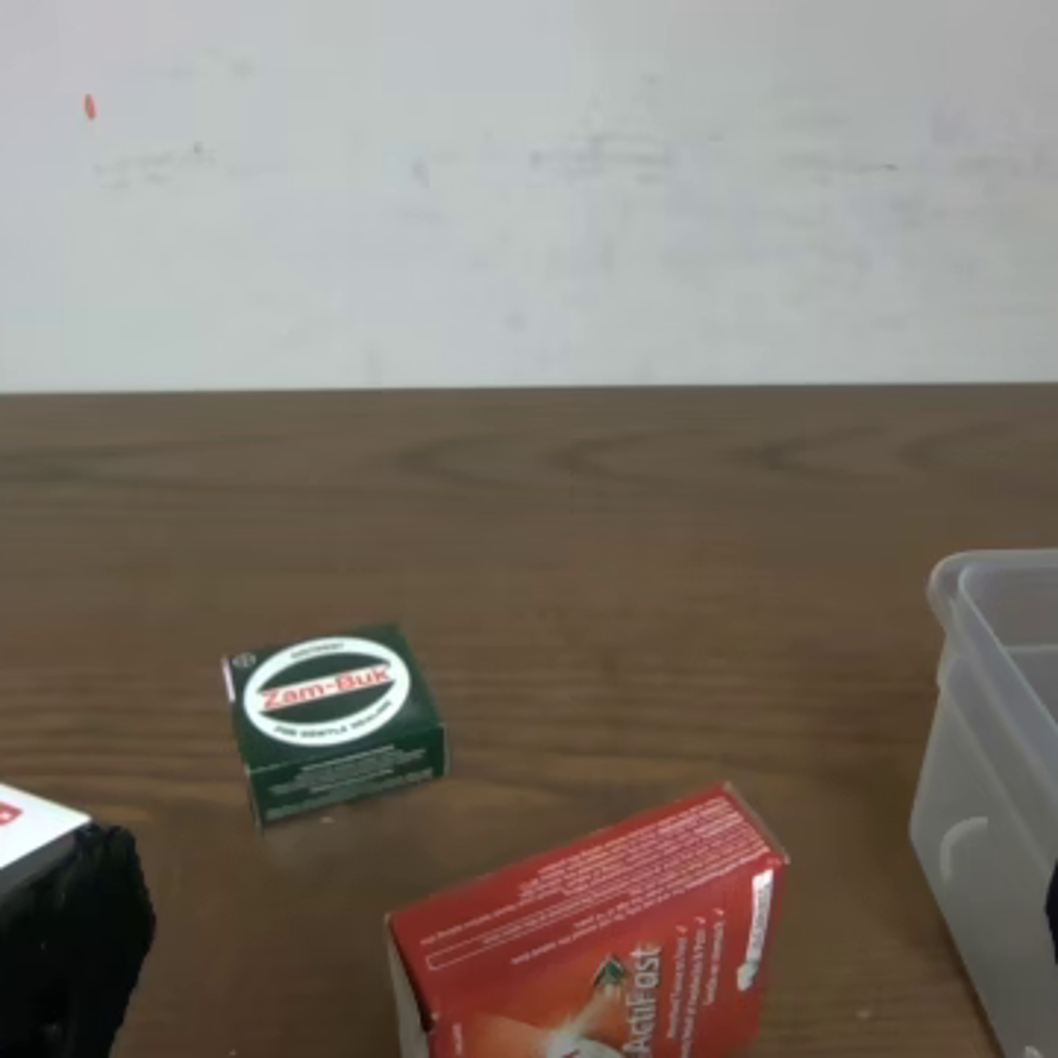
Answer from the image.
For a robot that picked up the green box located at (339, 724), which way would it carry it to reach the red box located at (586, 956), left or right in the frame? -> Right
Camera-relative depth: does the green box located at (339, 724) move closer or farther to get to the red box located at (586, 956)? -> Closer
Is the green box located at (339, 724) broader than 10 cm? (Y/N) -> N
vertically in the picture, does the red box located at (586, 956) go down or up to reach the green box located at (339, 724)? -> Up
